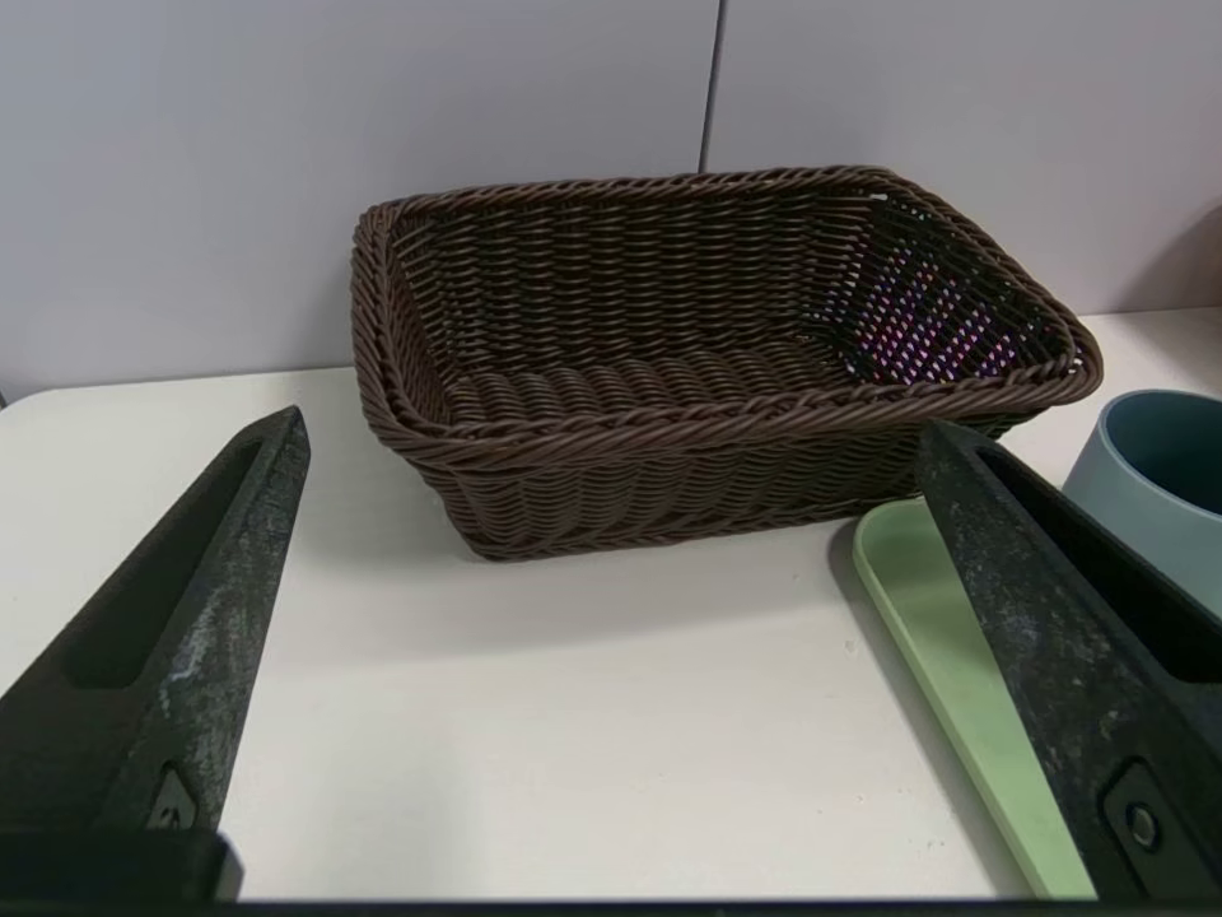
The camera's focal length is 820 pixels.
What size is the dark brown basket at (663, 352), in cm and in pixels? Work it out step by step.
Physical size ≈ 29.6 cm
Opposite edges: (360, 388), (1070, 312)
Apparent size = √((1070 − 360)² + (388 − 312)²) = 714 px
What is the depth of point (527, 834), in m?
0.28
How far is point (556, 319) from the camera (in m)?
0.46
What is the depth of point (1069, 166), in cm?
46.3
